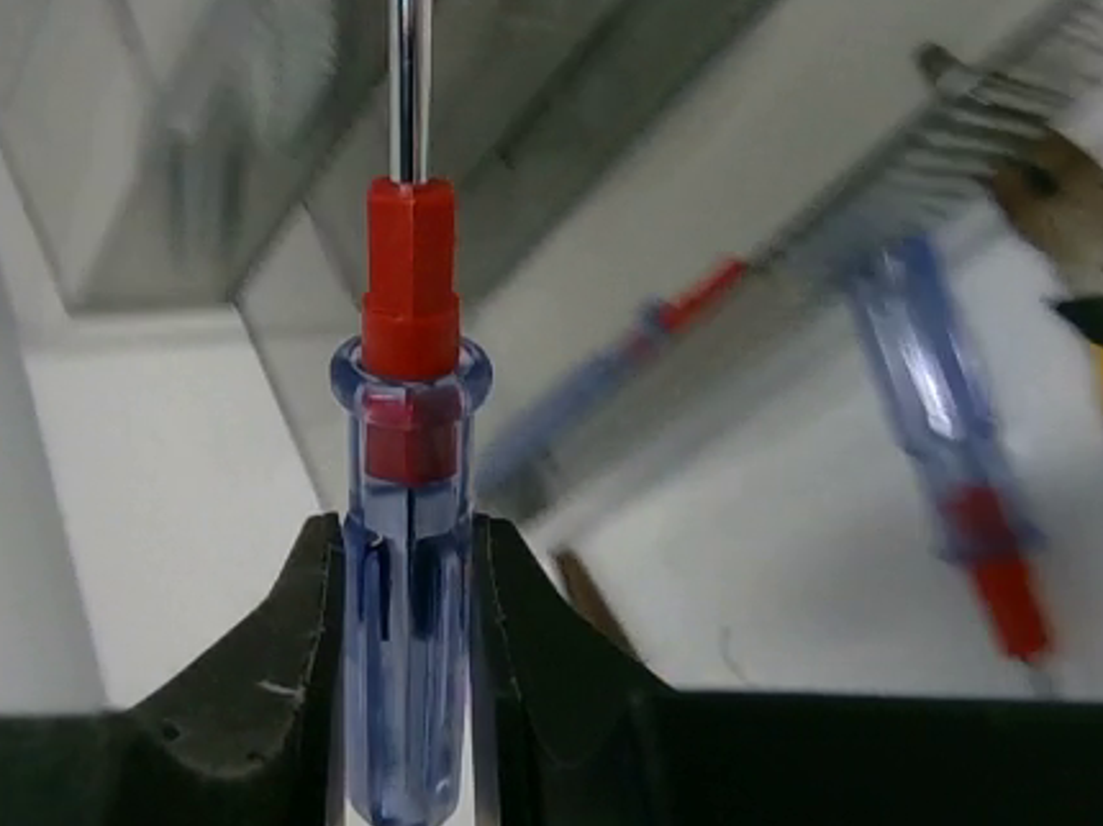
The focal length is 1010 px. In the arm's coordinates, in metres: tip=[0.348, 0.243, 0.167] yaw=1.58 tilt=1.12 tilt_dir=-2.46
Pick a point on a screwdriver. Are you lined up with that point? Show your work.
Screwdriver: at (406, 619)
Spot straight below the gripper: (941, 445)
Error right in the picture: about 0.010 m, after correcting for the viewing angle (in raw pixels, the point is left of the landing spot)
Error up in the picture: about -0.008 m
Picture right, in the arm's axes = (cos(yaw), sin(yaw)) = (cos(1.58), sin(1.58)) = (-0.009, 1.000)
Picture up, in the arm's axes = (-sin(yaw), cos(yaw)) = (-1.000, -0.009)
Move = error right * picture right + error up * picture up = 0.010 * (-0.009, 1.000) + (-0.008) * (-1.000, -0.009) = (0.008, 0.010) m
Goal = tip + move = (0.348, 0.243) + (0.008, 0.010) = (0.356, 0.253) m
Distance to move = sqrt(0.008^2 + 0.010^2) = 0.013 m
Lined up (within 0.02 m)? 0.013 < 0.02, so yes
